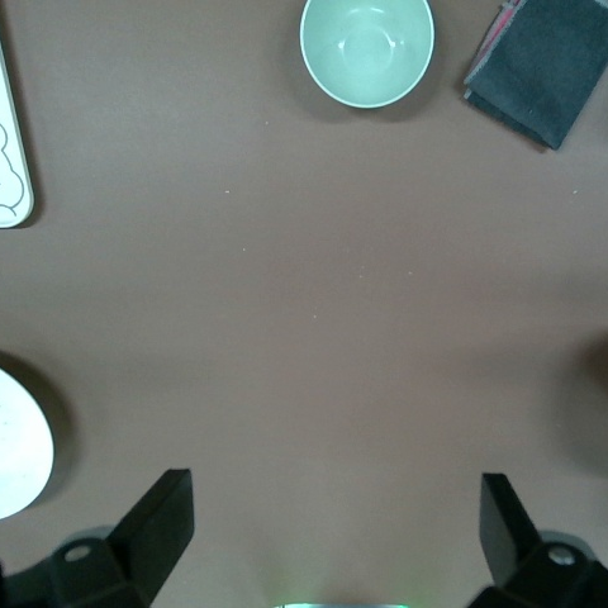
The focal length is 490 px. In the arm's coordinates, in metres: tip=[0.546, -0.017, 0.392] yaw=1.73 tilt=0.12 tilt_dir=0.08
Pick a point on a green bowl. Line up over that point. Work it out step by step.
Green bowl: pixel (365, 47)
Spot straight below the gripper: (362, 280)
Offset right in the picture ≈ 0.007 m
Offset up in the picture ≈ 0.229 m
Picture right, in the arm's axes = (cos(yaw), sin(yaw)) = (cos(1.73), sin(1.73)) = (-0.159, 0.987)
Picture up, in the arm's axes = (-sin(yaw), cos(yaw)) = (-0.987, -0.159)
Move = offset right × picture right + offset up × picture up = 0.007 × (-0.159, 0.987) + 0.229 × (-0.987, -0.159) = (-0.227, -0.030) m
Goal = tip + move = (0.546, -0.017) + (-0.227, -0.030) = (0.319, -0.047) m
Length of the move = √((-0.227)² + (-0.030)²) = 0.229 m
Already lined up (within 0.02 m)? 0.229 ≥ 0.02, so no
